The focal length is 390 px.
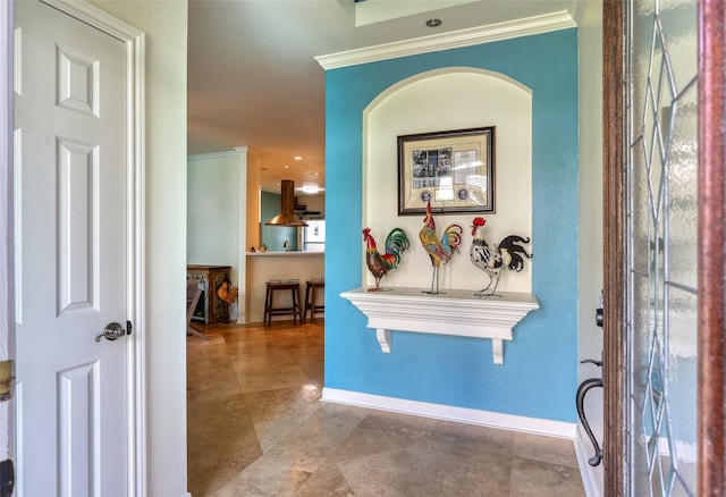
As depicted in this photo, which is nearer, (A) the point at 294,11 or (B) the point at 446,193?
(A) the point at 294,11

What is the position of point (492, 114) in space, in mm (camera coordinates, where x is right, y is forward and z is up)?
(946, 2873, 979)

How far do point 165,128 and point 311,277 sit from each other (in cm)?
527

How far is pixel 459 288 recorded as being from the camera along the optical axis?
116 inches

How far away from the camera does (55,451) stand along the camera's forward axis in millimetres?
1355

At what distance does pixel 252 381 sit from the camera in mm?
3707

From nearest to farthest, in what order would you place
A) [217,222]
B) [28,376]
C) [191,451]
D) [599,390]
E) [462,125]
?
1. [28,376]
2. [599,390]
3. [191,451]
4. [462,125]
5. [217,222]

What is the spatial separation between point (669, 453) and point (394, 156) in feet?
8.82

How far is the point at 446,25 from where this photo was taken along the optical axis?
266 centimetres

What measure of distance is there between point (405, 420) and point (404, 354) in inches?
18.4

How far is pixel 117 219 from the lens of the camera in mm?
1572

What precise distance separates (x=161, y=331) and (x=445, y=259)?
1869mm

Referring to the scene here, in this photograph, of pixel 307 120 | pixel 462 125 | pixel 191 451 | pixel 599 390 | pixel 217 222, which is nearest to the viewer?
pixel 599 390

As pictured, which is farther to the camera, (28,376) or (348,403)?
(348,403)

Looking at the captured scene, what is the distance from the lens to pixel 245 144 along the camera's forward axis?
20.2 feet

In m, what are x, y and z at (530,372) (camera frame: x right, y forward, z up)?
(1.15, 2.71, -0.85)

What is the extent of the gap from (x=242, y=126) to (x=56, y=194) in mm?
4062

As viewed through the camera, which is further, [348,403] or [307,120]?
[307,120]

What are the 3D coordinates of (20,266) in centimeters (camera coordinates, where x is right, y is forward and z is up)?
(-109, 125, -6)

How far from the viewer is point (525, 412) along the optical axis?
2.72 metres

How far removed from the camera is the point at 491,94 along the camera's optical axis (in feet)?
9.43

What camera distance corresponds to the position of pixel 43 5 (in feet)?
4.29

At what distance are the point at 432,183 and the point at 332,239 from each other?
3.02ft
